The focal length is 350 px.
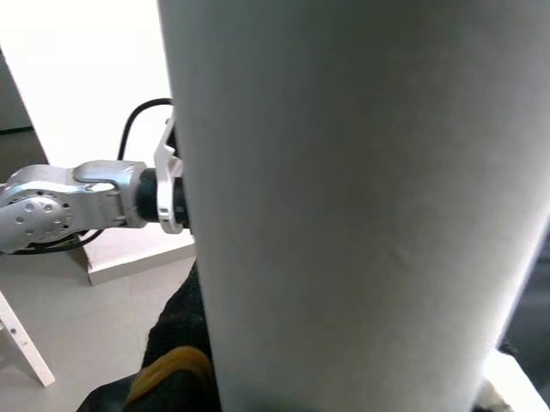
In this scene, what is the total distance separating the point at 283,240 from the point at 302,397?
0.032 metres

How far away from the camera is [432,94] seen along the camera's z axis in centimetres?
4.0

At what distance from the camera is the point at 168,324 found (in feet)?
0.227

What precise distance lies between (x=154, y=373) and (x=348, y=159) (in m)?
0.052

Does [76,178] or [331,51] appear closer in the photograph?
[331,51]

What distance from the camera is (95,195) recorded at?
275 mm

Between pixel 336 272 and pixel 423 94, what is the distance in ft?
0.085

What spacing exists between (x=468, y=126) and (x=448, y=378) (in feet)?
0.148

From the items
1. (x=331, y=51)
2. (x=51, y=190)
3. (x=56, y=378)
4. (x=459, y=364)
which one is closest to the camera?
(x=331, y=51)

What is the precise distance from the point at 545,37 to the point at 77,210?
306 mm

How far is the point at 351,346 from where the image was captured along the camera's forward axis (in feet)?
0.179

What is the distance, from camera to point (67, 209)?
274 millimetres

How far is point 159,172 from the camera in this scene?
268 mm

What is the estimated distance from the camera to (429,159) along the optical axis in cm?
4.2

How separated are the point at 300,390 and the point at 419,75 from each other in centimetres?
5.3

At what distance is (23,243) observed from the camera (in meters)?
0.270

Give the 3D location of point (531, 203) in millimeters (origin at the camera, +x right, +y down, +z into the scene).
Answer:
(36, 1, 49)

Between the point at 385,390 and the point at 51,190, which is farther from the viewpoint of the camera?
the point at 51,190

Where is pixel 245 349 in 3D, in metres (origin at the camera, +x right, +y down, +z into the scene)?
(-0.005, 0.026, 0.060)

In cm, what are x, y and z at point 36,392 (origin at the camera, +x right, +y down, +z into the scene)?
(-60.4, 48.7, 86.6)

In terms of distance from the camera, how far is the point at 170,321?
0.070 metres

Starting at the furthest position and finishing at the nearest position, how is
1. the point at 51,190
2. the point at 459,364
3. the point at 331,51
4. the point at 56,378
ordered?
1. the point at 56,378
2. the point at 51,190
3. the point at 459,364
4. the point at 331,51
